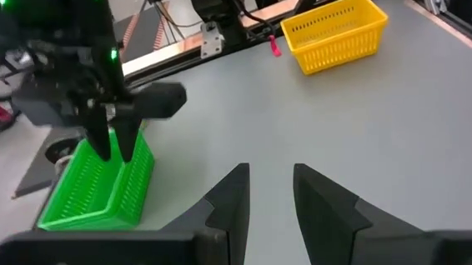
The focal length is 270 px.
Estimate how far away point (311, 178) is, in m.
0.09
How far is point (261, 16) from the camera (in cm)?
70.9
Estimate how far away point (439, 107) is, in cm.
35.4
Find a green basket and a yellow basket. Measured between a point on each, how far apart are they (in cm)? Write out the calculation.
Green basket: at (97, 198), depth ≈ 43.7 cm
Yellow basket: at (354, 21), depth ≈ 51.9 cm
Gap in the image plane ≈ 55.3 cm
Depth gap = 51.9 - 43.7 = 8.2 cm
Distance = √(gap in the image plane² + depth gap²) = √(55.3² + 8.2²) = 55.9 cm
